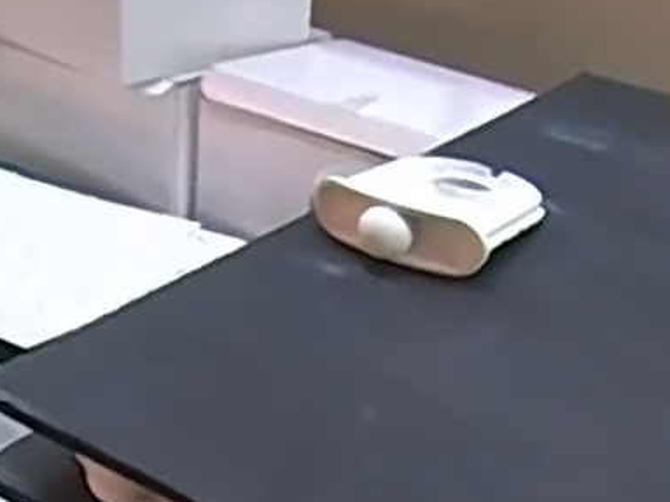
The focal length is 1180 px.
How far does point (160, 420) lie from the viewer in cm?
27.9

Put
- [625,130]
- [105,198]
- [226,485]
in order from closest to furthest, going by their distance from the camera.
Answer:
[226,485] < [625,130] < [105,198]

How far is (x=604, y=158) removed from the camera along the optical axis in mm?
456

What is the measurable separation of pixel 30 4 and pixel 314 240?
0.586 metres

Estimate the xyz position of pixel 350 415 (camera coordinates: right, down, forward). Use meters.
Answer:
(0.004, 0.039, 0.285)

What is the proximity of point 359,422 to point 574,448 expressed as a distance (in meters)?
0.051

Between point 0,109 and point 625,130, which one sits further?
point 0,109

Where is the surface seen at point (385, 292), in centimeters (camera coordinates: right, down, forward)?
(1.5, 1.2, 34.4)

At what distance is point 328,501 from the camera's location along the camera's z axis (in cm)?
25.9

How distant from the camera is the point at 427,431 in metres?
0.280

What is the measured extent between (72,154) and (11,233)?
0.144m

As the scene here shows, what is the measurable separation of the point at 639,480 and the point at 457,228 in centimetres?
10.3

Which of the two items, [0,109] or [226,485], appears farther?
[0,109]

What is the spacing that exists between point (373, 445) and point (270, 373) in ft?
0.122

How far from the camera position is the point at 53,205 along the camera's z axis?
953mm

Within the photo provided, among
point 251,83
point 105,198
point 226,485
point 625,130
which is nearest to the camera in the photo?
point 226,485

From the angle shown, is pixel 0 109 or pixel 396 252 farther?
pixel 0 109

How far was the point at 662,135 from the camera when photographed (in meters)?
0.479

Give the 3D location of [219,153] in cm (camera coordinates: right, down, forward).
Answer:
(-8.5, -7.2, 88.0)

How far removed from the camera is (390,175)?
0.390 metres

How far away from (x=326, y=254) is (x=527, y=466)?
115 mm

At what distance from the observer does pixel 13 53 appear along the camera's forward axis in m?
0.948

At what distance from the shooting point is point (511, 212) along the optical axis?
0.377 metres
